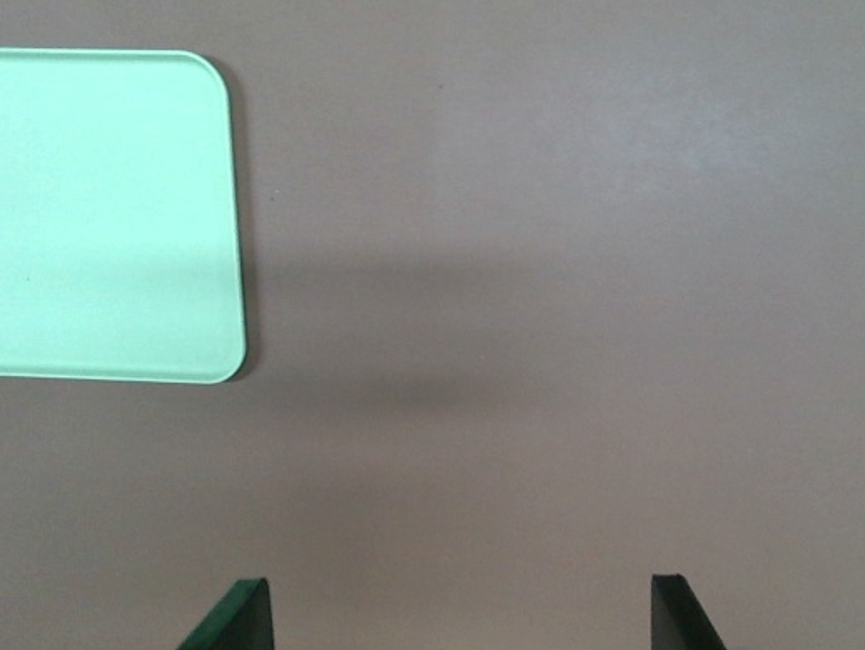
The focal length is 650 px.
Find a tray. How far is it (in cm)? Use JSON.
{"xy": [106, 258], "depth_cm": 53.9}
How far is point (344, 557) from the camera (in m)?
0.60
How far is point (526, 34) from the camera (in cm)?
48.1
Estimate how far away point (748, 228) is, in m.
0.51
